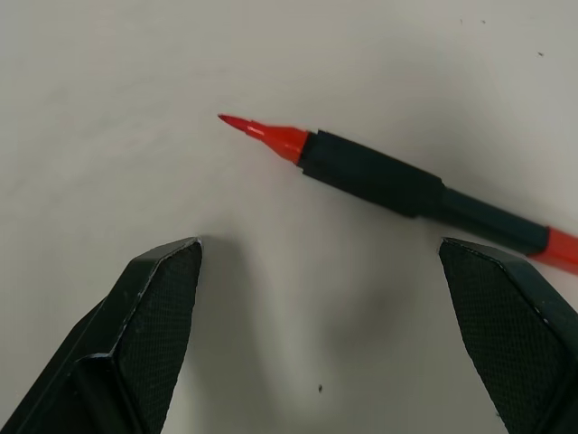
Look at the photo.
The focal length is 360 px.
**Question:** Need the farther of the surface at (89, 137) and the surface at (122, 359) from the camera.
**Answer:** surface at (89, 137)

